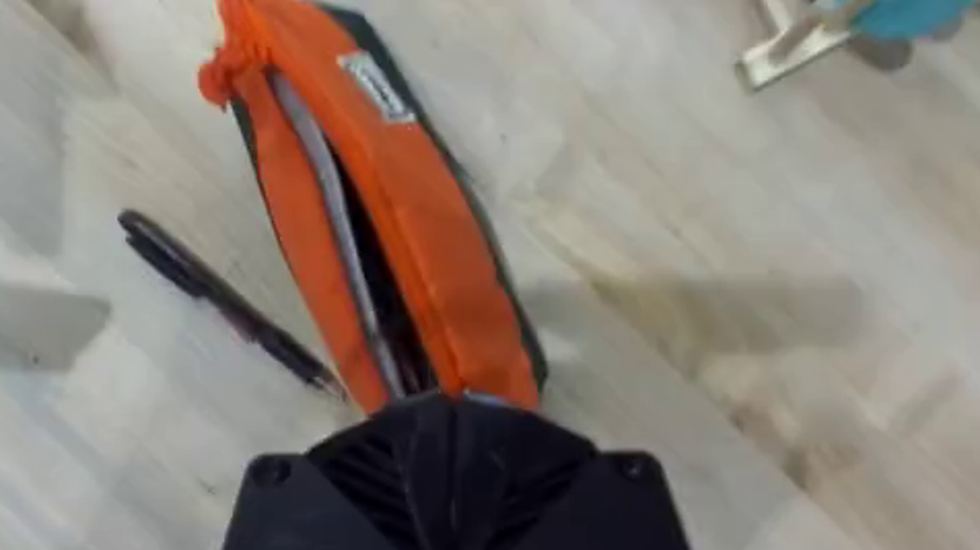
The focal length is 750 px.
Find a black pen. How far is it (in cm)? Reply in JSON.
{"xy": [157, 246], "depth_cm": 37.5}
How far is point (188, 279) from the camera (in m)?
0.38
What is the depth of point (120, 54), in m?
0.38
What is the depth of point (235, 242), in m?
0.38
